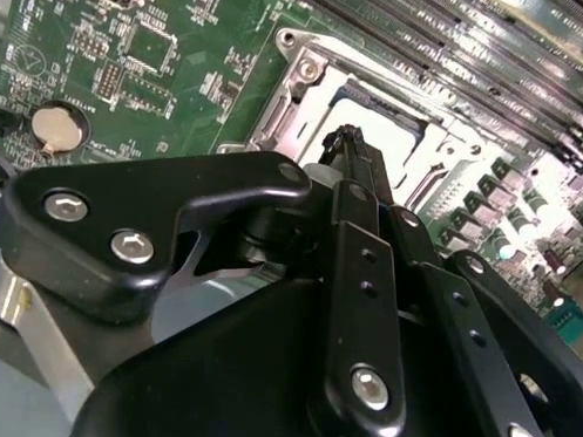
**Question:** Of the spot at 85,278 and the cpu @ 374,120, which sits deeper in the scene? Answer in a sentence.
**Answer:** Of the two, the spot at 85,278 and the cpu @ 374,120, the farther is the cpu @ 374,120.

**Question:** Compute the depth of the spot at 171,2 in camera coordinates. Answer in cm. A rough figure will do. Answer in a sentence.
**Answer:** Looking through the camera, the spot at 171,2 is about 17 cm away.

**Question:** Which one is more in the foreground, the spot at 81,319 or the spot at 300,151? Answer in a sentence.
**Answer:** Measured from the camera, the closer of the spot at 81,319 and the spot at 300,151 is the spot at 81,319.

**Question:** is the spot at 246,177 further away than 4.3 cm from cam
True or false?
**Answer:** True

